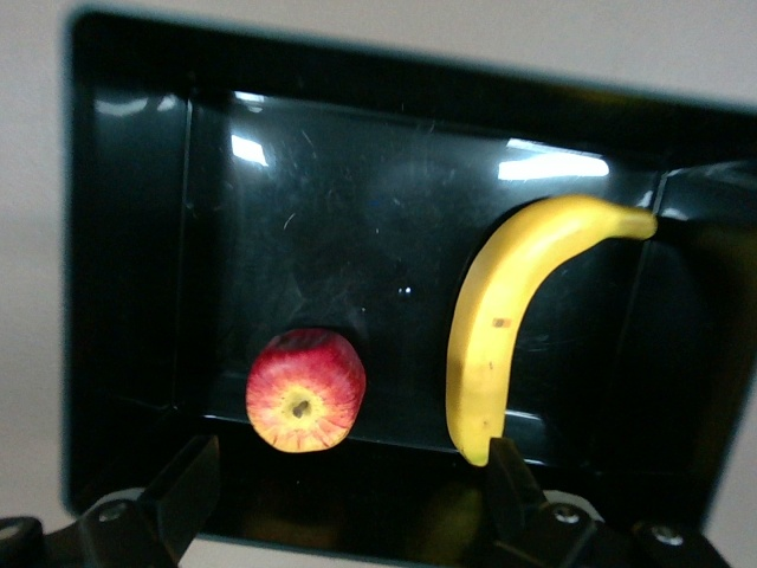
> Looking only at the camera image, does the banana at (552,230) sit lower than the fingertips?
No.
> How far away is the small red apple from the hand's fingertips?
The gap from the gripper tips to the small red apple is around 90 mm.
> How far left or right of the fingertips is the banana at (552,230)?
Lining my fingers up with the banana takes a sideways move of 105 mm right.
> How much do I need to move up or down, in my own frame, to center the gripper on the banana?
In the gripper frame, the vertical correction needed to align with the banana is 87 mm up.
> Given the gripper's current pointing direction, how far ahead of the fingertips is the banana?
The remaining forward travel before the fingers are even with the banana is 98 mm.
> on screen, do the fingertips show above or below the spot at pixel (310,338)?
In the image, the fingertips are below the spot at pixel (310,338).
